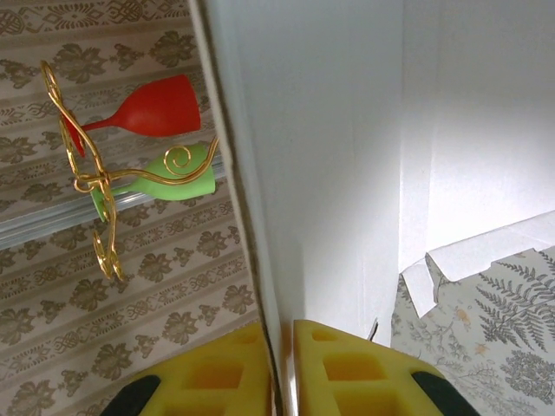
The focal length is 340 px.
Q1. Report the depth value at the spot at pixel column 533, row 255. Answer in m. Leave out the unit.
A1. 0.313

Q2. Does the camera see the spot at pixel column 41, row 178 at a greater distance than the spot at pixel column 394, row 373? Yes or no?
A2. yes

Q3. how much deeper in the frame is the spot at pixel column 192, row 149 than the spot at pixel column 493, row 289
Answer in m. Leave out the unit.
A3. 0.083

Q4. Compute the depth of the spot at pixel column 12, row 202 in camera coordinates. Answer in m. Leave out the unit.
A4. 0.634

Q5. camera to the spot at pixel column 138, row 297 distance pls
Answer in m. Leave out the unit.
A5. 0.705

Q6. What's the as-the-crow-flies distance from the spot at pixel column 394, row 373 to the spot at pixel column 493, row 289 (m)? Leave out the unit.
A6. 0.370

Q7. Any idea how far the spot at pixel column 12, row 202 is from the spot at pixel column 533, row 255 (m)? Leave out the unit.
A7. 0.813

